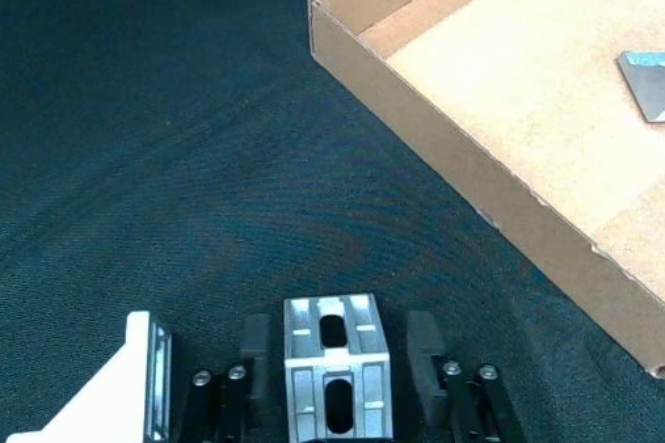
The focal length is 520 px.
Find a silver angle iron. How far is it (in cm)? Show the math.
Location: (333, 362)
Edges: (285, 372), (390, 365)
Apparent size = sqrt((390 - 285)^2 + (372 - 365)^2) = 105 px
Actual size ≈ 3.3 cm
Depth = focal length * actual size / apparent size = 520 * 3.3 / 105 = 16.3 cm
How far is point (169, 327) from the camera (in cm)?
19.8
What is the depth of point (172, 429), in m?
0.180
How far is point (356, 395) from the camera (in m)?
0.165
